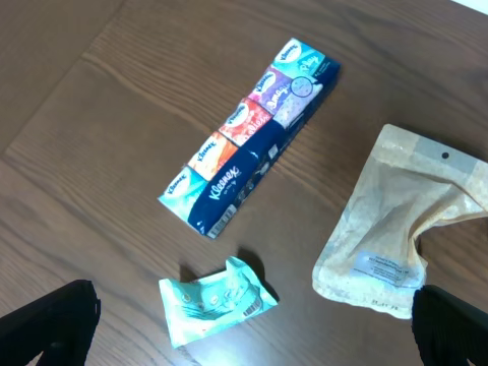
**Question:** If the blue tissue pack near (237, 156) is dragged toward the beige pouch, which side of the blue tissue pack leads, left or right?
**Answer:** right

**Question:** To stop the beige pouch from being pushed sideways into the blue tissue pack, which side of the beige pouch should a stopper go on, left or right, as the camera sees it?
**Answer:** left

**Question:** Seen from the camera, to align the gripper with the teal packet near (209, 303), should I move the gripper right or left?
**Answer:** left

